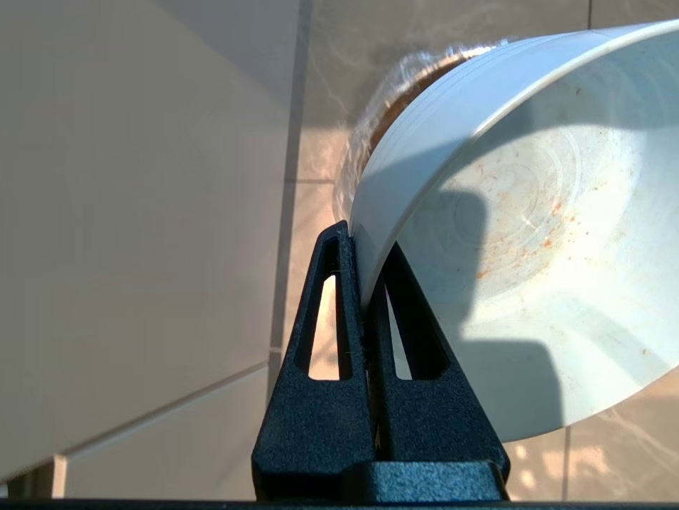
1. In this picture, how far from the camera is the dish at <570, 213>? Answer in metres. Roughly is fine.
0.17 metres
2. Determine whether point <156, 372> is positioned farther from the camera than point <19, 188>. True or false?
True
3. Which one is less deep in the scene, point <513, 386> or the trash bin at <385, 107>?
Point <513, 386>
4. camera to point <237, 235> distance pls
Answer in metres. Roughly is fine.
0.45 metres
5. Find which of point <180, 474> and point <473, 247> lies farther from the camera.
Point <180, 474>
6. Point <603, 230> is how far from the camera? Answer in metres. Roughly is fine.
0.17 metres
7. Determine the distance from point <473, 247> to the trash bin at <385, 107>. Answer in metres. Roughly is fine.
0.20 metres
